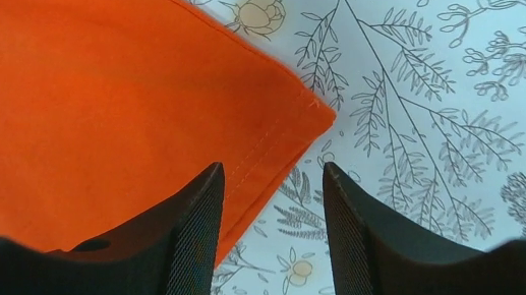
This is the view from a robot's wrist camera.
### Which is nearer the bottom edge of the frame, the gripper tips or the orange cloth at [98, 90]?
The gripper tips

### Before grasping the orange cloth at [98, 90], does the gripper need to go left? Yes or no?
Yes

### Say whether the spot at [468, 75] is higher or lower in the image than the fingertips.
Higher

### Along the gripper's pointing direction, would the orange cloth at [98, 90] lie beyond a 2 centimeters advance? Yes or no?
Yes

